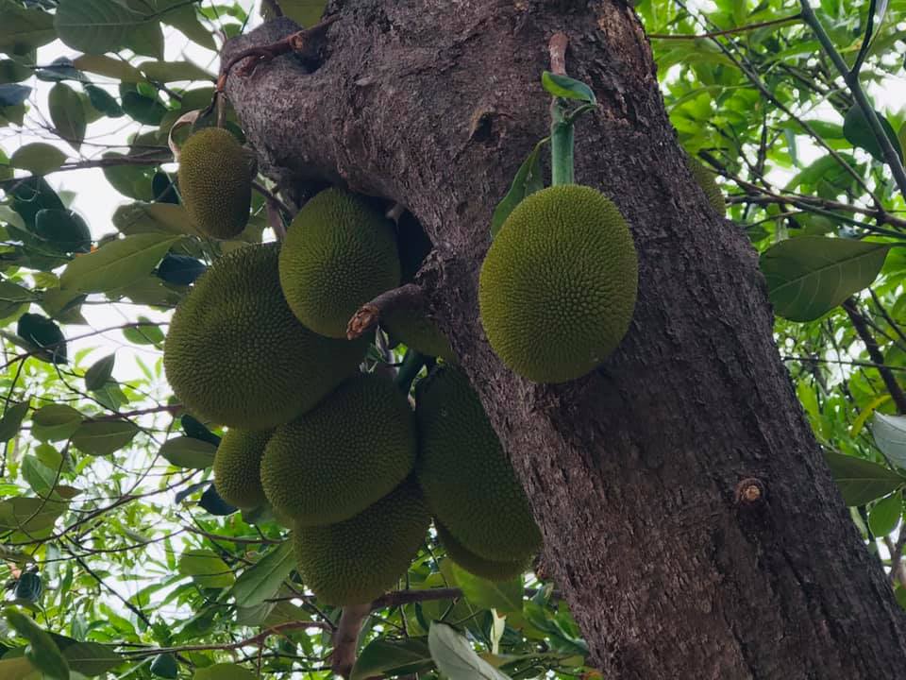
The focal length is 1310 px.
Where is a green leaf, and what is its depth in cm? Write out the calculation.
Location: (818, 273)
Endpoints: (767, 287), (889, 249)
Span in the image = sqrt((889 - 767)^2 + (287 - 249)^2) = 128 px
Physical span ≈ 17.2 cm
Depth = focal length * physical span / span in the image = 1310 * 17.2 / 128 = 176.0 cm
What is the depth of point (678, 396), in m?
1.363
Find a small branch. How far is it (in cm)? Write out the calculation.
Location: (726, 31)
Endpoints: (648, 37), (801, 18)
Span in the image = sqrt((801 - 648)^2 + (37 - 18)^2) = 154 px
Physical span ≈ 22.7 cm
Depth = focal length * physical span / span in the image = 1310 * 22.7 / 154 = 193.1 cm
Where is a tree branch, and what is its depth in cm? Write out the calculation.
Location: (384, 307)
Endpoints: (346, 329), (423, 289)
Span in the image = sqrt((423 - 346)^2 + (329 - 289)^2) = 87 px
Physical span ≈ 10.3 cm
Depth = focal length * physical span / span in the image = 1310 * 10.3 / 87 = 155.1 cm
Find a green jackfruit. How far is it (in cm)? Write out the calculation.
Location: (250, 348)
Endpoints: (188, 295), (316, 402)
Span in the image = sqrt((316 - 188)^2 + (402 - 295)^2) = 167 px
Physical span ≈ 25.1 cm
Depth = focal length * physical span / span in the image = 1310 * 25.1 / 167 = 196.9 cm
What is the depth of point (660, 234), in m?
1.445
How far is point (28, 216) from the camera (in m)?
2.480
